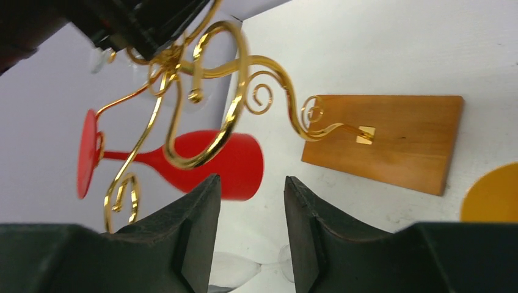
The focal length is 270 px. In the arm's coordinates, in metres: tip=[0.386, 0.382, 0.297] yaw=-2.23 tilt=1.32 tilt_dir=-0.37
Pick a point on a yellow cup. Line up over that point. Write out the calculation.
Yellow cup: pixel (490, 204)
Spot straight below the gripper: (423, 208)
Offset right in the image ≈ 0.085 m
Offset up in the image ≈ -0.013 m
Image right, in the arm's axes = (cos(yaw), sin(yaw)) = (cos(-2.23), sin(-2.23)) = (-0.612, -0.790)
Image up, in the arm's axes = (-sin(yaw), cos(yaw)) = (0.790, -0.612)
Move = offset right × image right + offset up × image up = 0.085 × (-0.612, -0.790) + (-0.013) × (0.790, -0.612) = (-0.062, -0.059) m
Goal = tip + move = (0.386, 0.382) + (-0.062, -0.059) = (0.324, 0.323) m
Distance to move = √((-0.062)² + (-0.059)²) = 0.086 m
Lined up before the move (within 0.02 m)? 0.086 ≥ 0.02, so no
